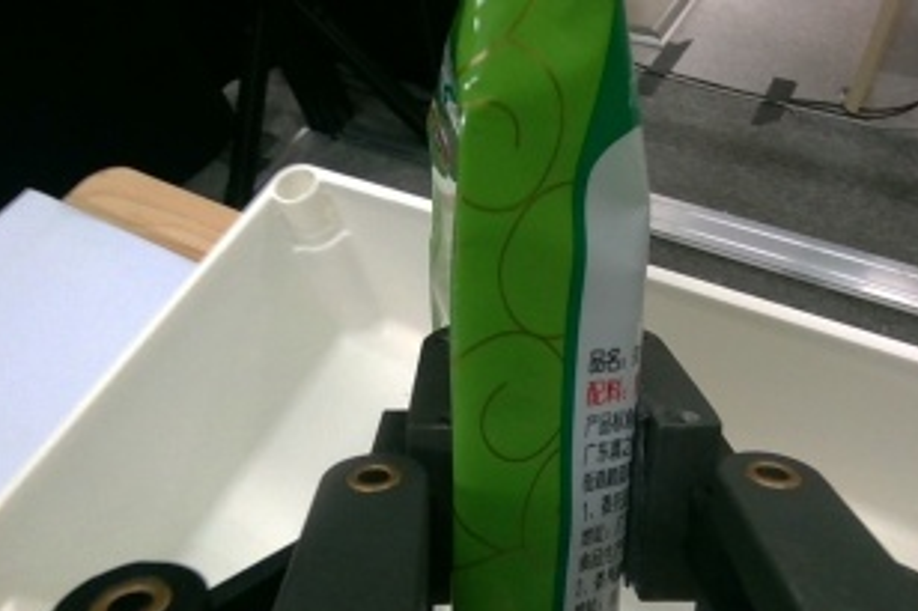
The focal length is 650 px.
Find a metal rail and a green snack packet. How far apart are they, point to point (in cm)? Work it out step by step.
Metal rail: pixel (898, 281), depth ≈ 102.2 cm
Green snack packet: pixel (540, 269), depth ≈ 6.9 cm
Offset across the image ≈ 63.9 cm
Depth offset = 102.2 − 6.9 = 95.3 cm
Straight-line distance = √(offset across the image² + depth offset²) = √(63.9² + 95.3²) = 114.7 cm
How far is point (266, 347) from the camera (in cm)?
25.6
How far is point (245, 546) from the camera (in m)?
0.252
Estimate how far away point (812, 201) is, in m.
1.176
